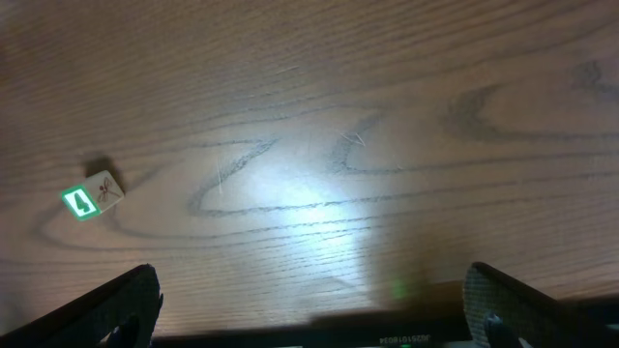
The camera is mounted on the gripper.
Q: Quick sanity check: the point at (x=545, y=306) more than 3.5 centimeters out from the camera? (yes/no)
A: Yes
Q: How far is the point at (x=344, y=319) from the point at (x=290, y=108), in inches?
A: 8.6
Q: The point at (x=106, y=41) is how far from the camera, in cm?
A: 23.6
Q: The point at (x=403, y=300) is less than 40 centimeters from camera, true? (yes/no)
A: Yes
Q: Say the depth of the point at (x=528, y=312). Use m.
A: 0.068
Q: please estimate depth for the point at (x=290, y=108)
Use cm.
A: 23.7
